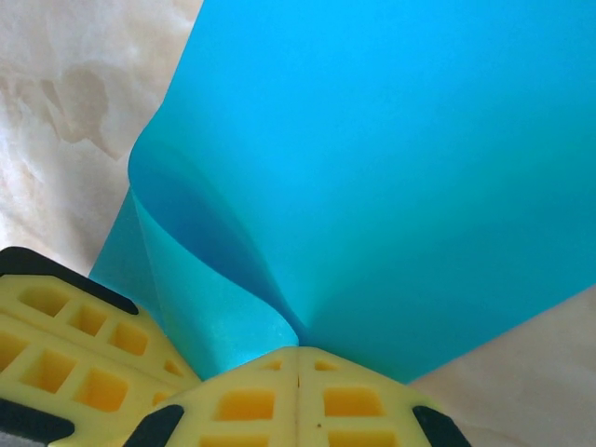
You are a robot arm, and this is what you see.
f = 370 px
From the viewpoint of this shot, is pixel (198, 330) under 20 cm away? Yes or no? Yes
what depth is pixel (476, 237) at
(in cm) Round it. 7 cm
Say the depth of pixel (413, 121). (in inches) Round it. 3 in
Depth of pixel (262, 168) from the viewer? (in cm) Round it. 9 cm
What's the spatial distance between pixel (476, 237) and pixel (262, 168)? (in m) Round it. 0.05 m
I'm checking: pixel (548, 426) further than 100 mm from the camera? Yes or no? No
